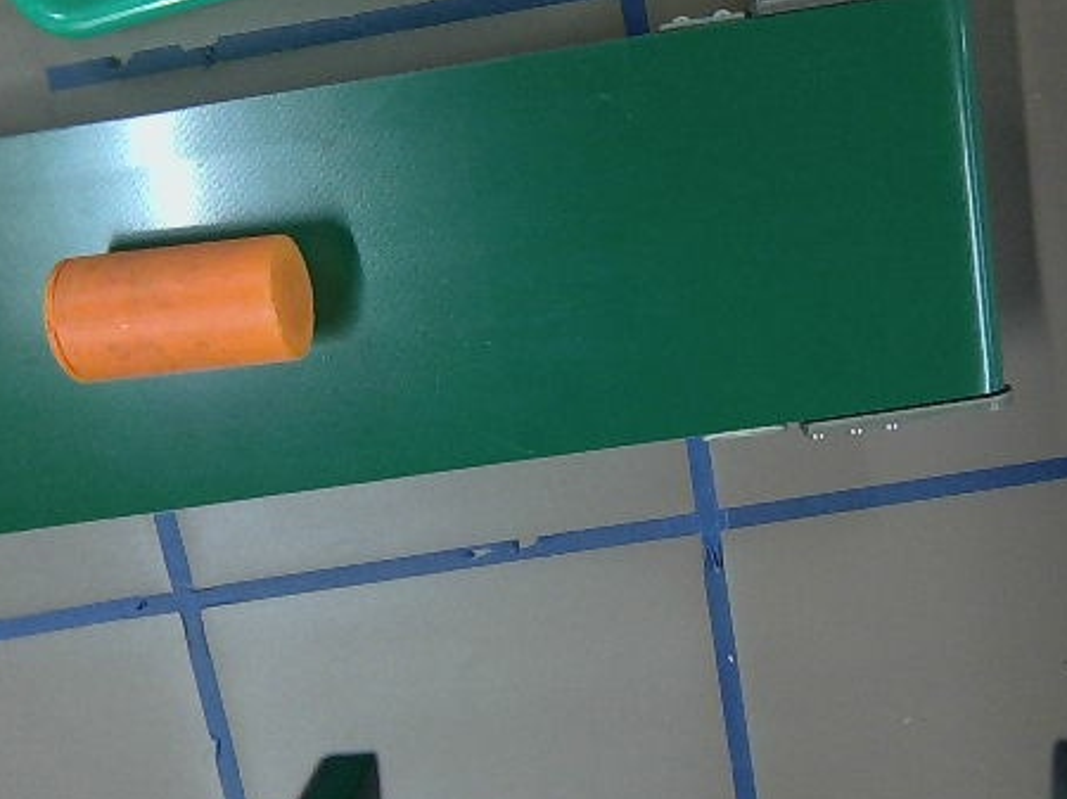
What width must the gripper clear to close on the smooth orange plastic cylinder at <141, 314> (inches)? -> About 1.7 inches, judging by the image.
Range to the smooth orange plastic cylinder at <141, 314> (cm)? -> It's roughly 38.3 centimeters from the lens.
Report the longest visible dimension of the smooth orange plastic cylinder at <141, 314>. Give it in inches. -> I'd put the smooth orange plastic cylinder at <141, 314> at 3.6 inches.
